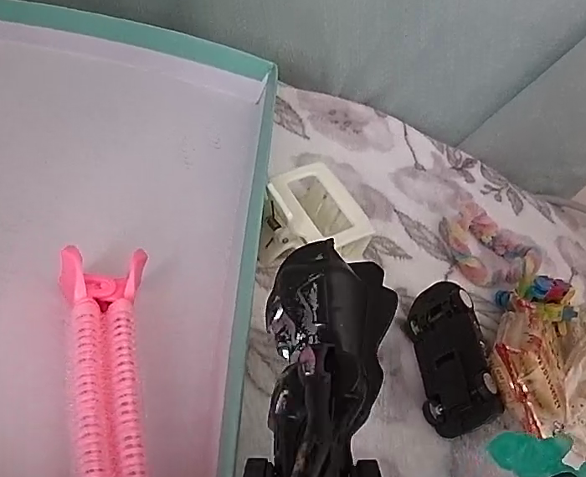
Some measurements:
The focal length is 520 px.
If I'm looking through this camera, how far away is the spot at pixel (336, 184)? Report lengths in cm.
25.9

If I'm looking through this camera, how far away is the black figurine @ (321, 371)? Report lengths in cm.
11.3

If I'm looking through this camera, how far away is the pink hair roller clip @ (108, 422)? Report lengths in cm.
14.3

If I'm looking through this camera, how far away is the spot at pixel (77, 260)? Report lengths in cm.
16.9

If I'm looking through this camera, how far away is the spot at pixel (96, 130)? Report lengths in cm.
25.9

If I'm looking through this camera, how far away is the teal tray @ (246, 304)? Report lengths in cm.
19.7

